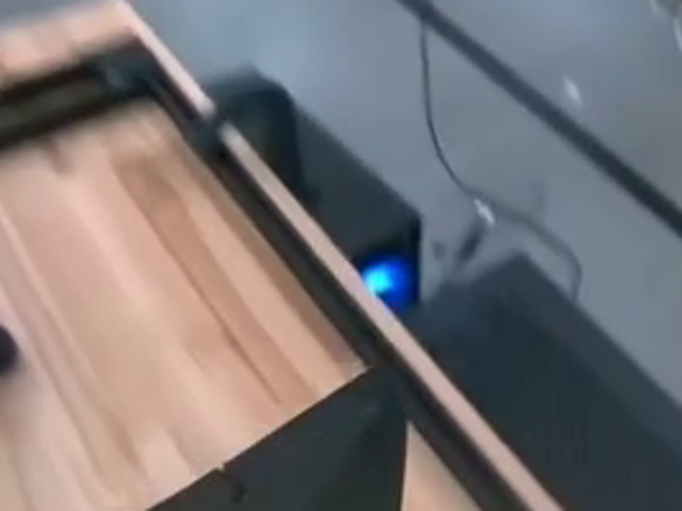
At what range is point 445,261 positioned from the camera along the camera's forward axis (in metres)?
1.802

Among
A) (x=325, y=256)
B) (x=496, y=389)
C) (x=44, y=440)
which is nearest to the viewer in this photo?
(x=44, y=440)

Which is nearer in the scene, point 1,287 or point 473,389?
point 1,287

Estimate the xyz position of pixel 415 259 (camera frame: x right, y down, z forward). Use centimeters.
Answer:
(11.2, 0.6, 121.0)

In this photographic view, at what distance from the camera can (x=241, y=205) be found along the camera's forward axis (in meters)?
0.717

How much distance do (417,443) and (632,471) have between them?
0.828 ft

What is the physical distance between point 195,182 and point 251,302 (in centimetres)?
14.4

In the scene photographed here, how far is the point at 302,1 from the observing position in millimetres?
2527

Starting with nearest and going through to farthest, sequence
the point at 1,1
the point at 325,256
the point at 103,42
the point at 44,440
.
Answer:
the point at 44,440 < the point at 325,256 < the point at 103,42 < the point at 1,1

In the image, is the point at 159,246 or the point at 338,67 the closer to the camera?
the point at 159,246

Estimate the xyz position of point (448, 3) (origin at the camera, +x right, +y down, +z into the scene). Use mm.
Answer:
(328, -759, 2480)

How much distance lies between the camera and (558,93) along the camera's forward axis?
85.25 inches

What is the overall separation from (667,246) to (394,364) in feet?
4.527

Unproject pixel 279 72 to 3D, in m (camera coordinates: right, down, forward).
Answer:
(-0.152, -0.491, 2.303)

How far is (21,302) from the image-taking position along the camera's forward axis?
665 mm

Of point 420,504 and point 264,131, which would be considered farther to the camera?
point 264,131

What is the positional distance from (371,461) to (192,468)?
500mm

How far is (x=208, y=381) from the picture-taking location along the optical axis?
0.605m

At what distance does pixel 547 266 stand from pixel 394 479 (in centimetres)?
172.9

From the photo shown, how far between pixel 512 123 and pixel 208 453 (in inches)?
66.08

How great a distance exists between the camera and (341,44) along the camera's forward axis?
93.24 inches

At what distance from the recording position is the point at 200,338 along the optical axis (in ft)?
2.066

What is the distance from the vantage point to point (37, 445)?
583mm
